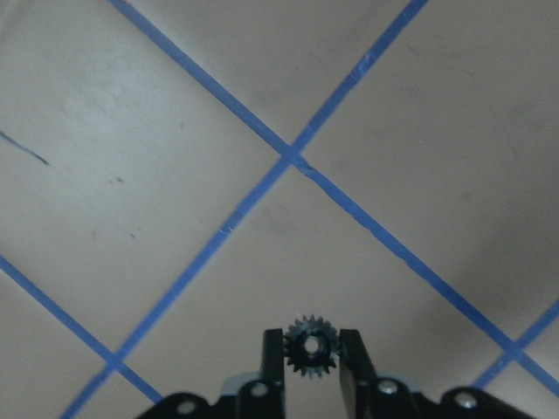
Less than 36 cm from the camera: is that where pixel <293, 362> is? Yes
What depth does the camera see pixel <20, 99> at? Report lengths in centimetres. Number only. 34.2
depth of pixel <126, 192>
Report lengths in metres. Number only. 0.343
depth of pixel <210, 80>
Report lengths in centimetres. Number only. 32.5
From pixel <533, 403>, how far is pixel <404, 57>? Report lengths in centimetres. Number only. 30.0
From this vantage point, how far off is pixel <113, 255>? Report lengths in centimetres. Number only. 35.1
